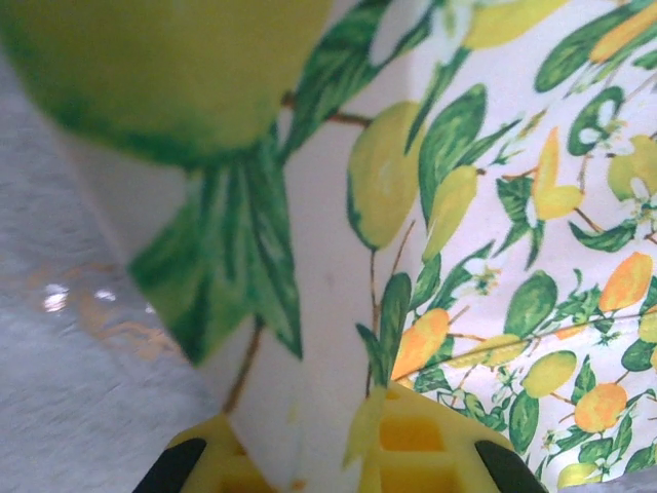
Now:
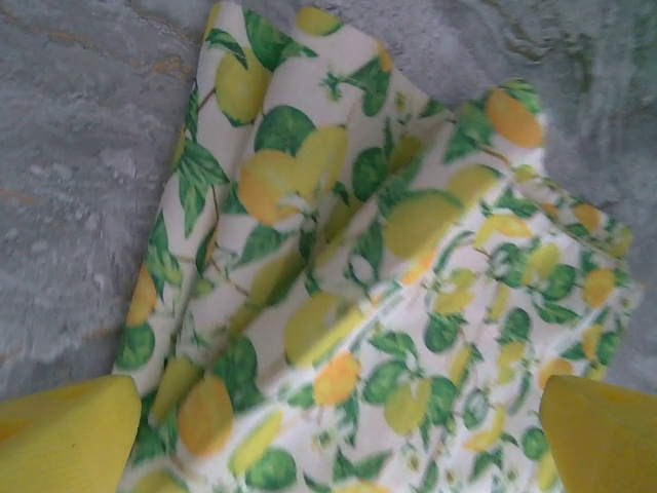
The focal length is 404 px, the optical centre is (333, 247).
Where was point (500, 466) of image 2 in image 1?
out of view
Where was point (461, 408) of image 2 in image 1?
out of view
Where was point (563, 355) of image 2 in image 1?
out of view
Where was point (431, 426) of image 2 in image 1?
out of view
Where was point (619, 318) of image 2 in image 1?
out of view
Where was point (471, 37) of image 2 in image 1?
out of view
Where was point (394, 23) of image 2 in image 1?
out of view
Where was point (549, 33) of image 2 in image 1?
out of view
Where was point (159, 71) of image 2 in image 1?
out of view
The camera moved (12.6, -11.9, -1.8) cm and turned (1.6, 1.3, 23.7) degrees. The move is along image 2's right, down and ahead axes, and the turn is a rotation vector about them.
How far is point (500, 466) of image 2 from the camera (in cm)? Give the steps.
In image 1: out of view, so can't triangulate
Depth by eye: about 19.9 cm
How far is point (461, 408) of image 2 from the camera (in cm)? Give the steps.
In image 1: out of view, so can't triangulate
Depth by eye: about 18.4 cm
